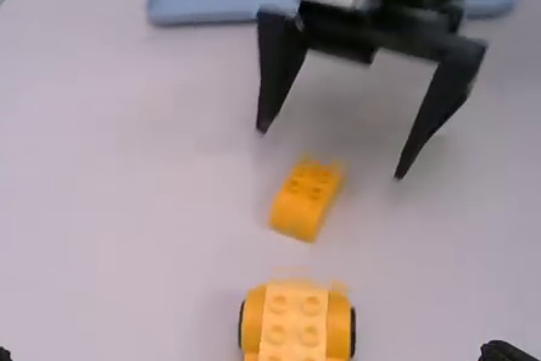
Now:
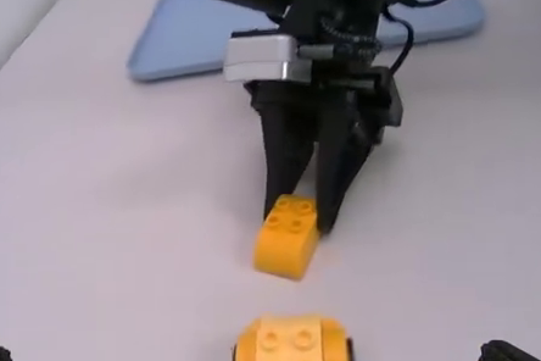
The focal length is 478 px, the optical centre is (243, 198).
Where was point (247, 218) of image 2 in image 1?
[261, 179]
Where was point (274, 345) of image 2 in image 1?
[282, 308]
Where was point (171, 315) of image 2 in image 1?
[180, 266]
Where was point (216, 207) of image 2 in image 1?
[230, 164]
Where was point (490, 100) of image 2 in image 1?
[513, 86]
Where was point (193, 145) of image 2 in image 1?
[210, 98]
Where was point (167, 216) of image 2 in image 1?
[181, 167]
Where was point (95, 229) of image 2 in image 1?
[108, 173]
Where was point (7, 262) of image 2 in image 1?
[19, 197]
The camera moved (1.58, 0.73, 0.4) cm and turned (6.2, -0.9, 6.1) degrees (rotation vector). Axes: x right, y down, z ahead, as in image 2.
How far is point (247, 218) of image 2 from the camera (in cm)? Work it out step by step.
In image 1: (261, 179)
Lens distortion: small
Corrected for the turn = (261, 179) rotated by (-6.2, 0.9, -6.1) degrees = (269, 228)
Parallax in x = 269 − 247 = 22 px
Pixels from centre = 269 − 243 = 26 px
Depth = (focal length × move right − pixels from centre × move ahead) ÷ parallax = (478 × 1.58 − 26 × 0.4) ÷ 22 = (755.24 − 10.4) ÷ 22 = 744.84 ÷ 22 = 33.9 cm
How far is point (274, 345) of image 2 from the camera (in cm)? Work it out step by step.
In image 1: (282, 308)
Lens distortion: small
Corrected for the turn = (282, 308) rotated by (-6.2, 0.9, -6.1) degrees = (306, 359)
Parallax in x = 306 − 274 = 32 px
Pixels from centre = 306 − 243 = 63 px
Depth = (focal length × move right − pixels from centre × move ahead) ÷ parallax = (478 × 1.58 − 63 × 0.4) ÷ 32 = (755.24 − 25.2) ÷ 32 = 730.04 ÷ 32 = 22.8 cm
